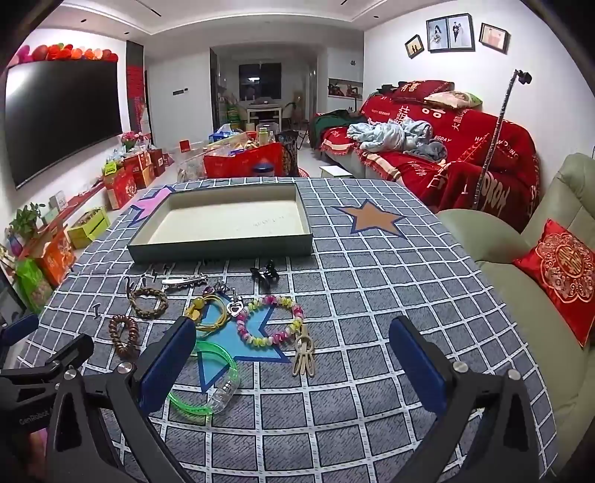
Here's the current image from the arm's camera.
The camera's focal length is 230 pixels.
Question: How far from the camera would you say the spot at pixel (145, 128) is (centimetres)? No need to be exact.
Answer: The spot at pixel (145, 128) sits about 280 centimetres away.

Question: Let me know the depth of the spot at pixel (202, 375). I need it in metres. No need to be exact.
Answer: Its depth is about 0.18 metres.

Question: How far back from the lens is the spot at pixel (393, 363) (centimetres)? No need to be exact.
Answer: Depth: 19 centimetres.

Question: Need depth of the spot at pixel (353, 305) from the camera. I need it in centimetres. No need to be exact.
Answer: Roughly 26 centimetres from the viewpoint.

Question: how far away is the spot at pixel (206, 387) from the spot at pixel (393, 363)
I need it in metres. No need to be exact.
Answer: It's about 0.18 metres.

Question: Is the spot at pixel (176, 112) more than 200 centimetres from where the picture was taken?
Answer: yes

